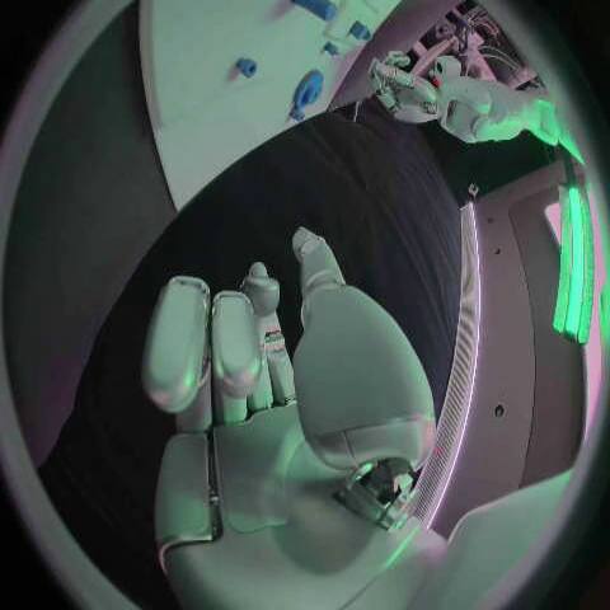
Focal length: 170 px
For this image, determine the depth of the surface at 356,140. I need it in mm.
about 880 mm

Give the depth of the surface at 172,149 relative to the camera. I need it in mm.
about 103 mm

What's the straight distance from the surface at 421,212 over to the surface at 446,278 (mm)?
about 629 mm

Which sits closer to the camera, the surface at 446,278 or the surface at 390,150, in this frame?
the surface at 390,150

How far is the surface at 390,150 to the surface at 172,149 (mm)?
about 1556 mm

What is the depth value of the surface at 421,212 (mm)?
about 1172 mm

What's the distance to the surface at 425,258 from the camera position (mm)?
about 1127 mm

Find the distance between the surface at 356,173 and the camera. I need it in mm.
about 840 mm

